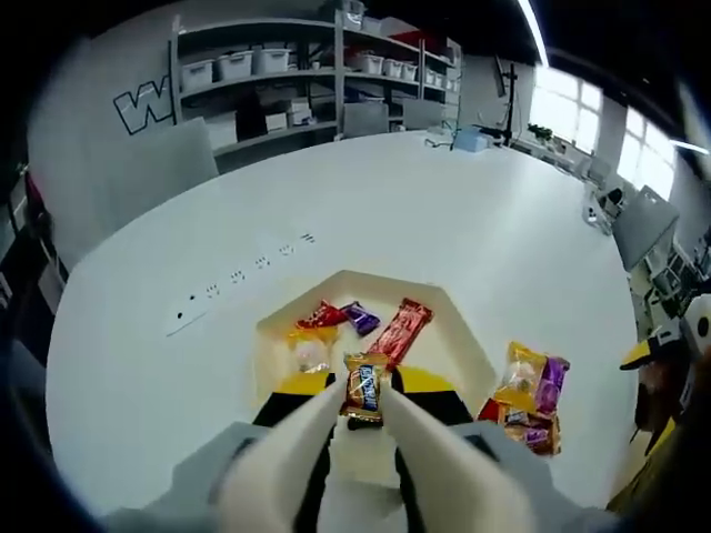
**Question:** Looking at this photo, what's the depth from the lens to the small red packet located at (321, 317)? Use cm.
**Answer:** Somewhere near 22.4 cm.

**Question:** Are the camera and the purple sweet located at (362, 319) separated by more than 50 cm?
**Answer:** No

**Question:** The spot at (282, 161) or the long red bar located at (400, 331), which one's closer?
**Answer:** Closer: the long red bar located at (400, 331)

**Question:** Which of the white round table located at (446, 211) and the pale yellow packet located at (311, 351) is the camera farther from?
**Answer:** The more distant is the white round table.

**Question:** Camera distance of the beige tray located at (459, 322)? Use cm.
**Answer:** Estimated at 20.5 cm.

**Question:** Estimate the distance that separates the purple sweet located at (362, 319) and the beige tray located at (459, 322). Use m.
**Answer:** It's about 0.095 m.

